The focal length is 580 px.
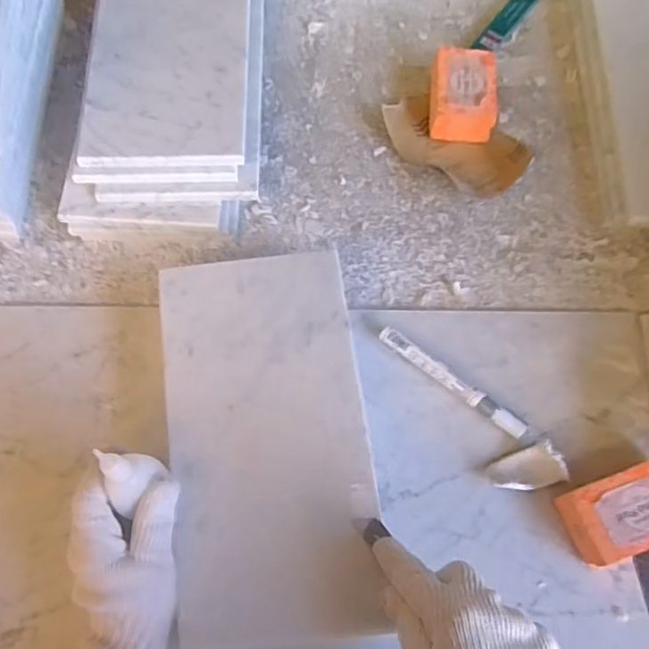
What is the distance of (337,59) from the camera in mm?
708

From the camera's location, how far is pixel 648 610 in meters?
0.434

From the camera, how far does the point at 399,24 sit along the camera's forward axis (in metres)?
0.739

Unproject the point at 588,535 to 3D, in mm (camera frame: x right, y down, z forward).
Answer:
(198, 163, 435)

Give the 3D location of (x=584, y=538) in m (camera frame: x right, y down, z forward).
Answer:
(0.196, 0.167, 0.437)

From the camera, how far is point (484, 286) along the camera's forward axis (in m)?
0.573

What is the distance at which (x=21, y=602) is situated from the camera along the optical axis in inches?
15.74

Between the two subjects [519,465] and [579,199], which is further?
[579,199]

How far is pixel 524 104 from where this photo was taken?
0.688m

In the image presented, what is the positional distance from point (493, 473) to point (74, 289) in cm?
41.5

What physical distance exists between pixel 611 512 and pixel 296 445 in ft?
0.789

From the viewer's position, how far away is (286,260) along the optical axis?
0.503 metres

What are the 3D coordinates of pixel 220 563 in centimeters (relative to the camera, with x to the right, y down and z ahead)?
(-7.4, 17.1, 38.1)

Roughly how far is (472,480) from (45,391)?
0.371 metres

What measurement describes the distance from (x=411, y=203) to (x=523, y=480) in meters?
0.293

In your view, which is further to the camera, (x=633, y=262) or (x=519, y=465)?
(x=633, y=262)

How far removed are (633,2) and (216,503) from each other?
26.81 inches

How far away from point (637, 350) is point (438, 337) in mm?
171

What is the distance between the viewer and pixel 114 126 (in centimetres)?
57.1

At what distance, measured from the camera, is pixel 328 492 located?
1.340 ft

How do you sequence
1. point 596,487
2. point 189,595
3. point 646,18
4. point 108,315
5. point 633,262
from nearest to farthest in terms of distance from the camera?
point 189,595
point 596,487
point 108,315
point 633,262
point 646,18

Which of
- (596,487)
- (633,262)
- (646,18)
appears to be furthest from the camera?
(646,18)

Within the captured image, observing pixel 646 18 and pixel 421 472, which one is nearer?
pixel 421 472
